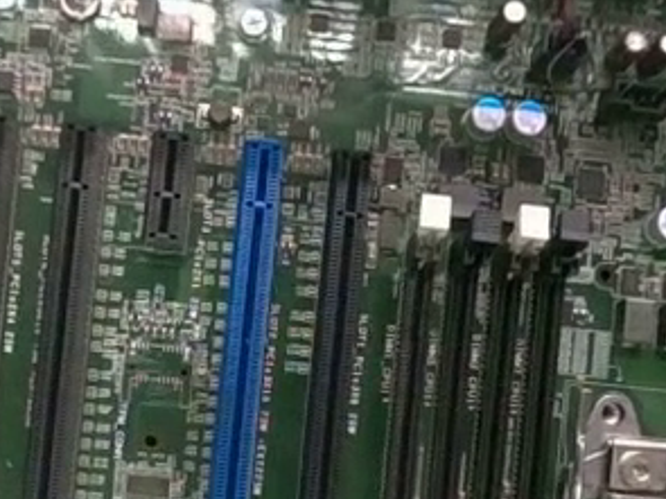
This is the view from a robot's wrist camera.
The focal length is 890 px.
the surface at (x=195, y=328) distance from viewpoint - 21 cm
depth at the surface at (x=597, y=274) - 21 cm
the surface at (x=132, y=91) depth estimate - 21 cm
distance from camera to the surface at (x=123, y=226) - 21 cm
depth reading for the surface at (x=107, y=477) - 20 cm
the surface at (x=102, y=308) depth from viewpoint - 20 cm
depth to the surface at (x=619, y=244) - 21 cm
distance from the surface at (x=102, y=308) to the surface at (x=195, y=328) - 2 cm
